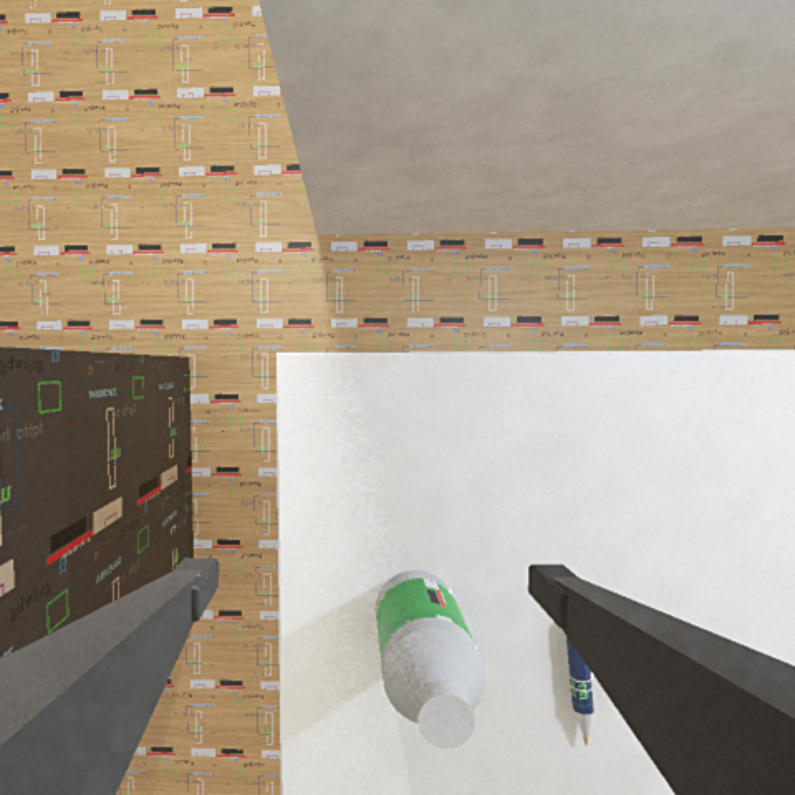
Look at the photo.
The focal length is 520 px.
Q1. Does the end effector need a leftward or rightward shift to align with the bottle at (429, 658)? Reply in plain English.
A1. Measured against the claw, the bottle at (429, 658) lies right.

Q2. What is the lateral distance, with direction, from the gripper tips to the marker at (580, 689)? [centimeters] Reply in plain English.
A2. Seen from the wrist camera, the marker at (580, 689) is offset from the fingertips by 17.2 cm to the right.

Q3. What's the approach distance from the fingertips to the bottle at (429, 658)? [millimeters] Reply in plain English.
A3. To be level with the bottle at (429, 658), the gripper must still advance 153 mm.

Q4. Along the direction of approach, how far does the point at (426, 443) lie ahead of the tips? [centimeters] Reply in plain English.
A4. The approach-axis offset between the TCP and the point at (426, 443) is 25.4 cm.

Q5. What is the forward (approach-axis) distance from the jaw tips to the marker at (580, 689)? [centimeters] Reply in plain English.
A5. Projected onto the approach axis, the distance from the fingertips to the marker at (580, 689) comes to 24.1 cm.

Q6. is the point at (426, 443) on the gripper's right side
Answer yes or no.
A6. yes

